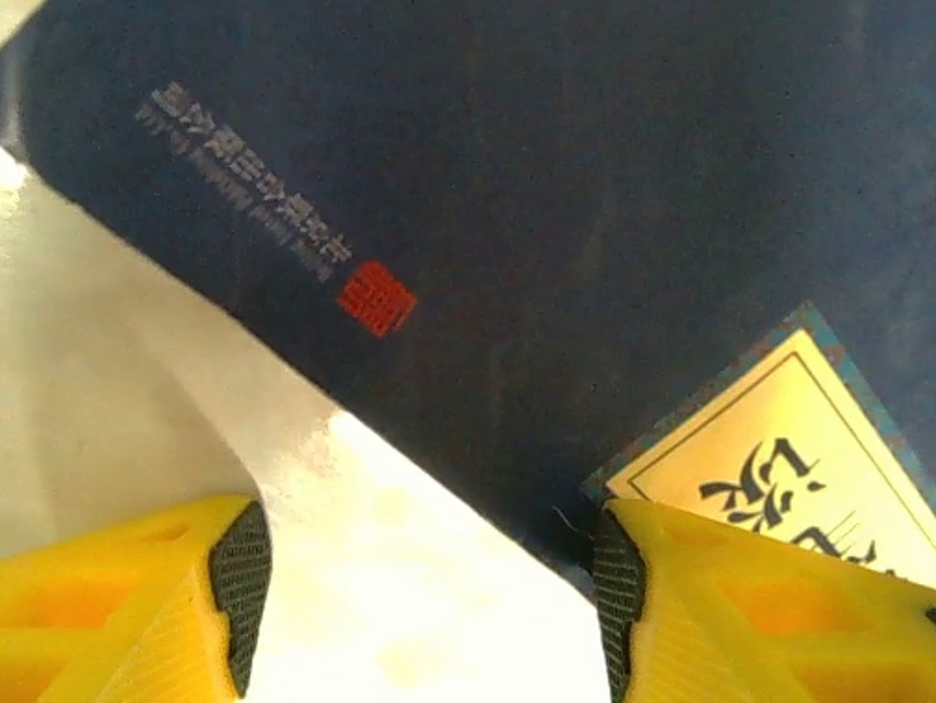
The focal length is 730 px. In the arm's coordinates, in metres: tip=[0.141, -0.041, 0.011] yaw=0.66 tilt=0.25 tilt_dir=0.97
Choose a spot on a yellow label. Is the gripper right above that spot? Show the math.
Yellow label: at (805, 462)
Spot straight below the gripper: (423, 517)
Gap right in the picture ≈ 0.057 m
Gap up in the picture ≈ 0.001 m
Picture right, in the arm's axes = (cos(yaw), sin(yaw)) = (cos(0.66), sin(0.66)) = (0.790, 0.613)
Picture up, in the arm's axes = (-sin(yaw), cos(yaw)) = (-0.613, 0.790)
Move = gap right * picture right + gap up * picture up = 0.057 * (0.790, 0.613) + 0.001 * (-0.613, 0.790) = (0.044, 0.036) m
Target = tip + move = (0.141, -0.041) + (0.044, 0.036) = (0.185, -0.005) m
Length of the move = sqrt(0.044^2 + 0.036^2) = 0.057 m
Lined up (within 0.02 m)? 0.057 >= 0.02, so no
